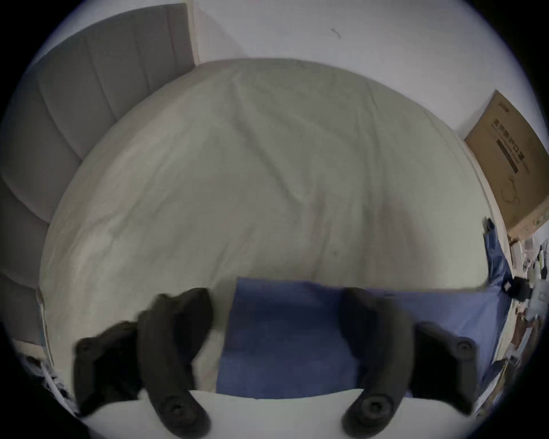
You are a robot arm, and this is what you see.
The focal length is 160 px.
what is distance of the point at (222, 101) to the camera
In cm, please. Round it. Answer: About 21 cm
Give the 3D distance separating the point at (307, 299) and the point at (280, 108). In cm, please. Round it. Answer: About 24 cm
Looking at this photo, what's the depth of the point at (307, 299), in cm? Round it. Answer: About 10 cm
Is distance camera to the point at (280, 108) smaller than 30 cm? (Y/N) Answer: Y
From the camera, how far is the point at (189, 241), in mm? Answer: About 111 mm
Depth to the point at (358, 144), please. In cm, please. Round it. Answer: About 17 cm
